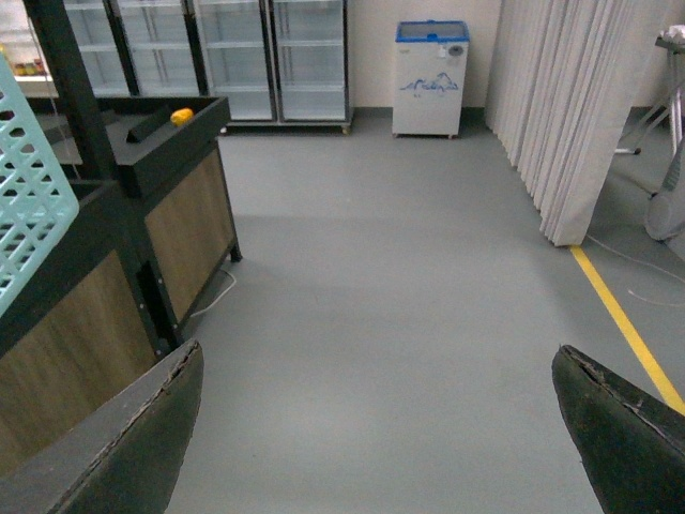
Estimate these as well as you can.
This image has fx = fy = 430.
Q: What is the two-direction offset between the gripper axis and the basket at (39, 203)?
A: Left 272 mm and down 69 mm.
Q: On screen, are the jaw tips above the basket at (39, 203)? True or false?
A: False.
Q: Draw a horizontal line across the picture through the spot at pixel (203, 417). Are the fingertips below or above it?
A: Above.
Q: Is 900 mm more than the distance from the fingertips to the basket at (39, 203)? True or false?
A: True.
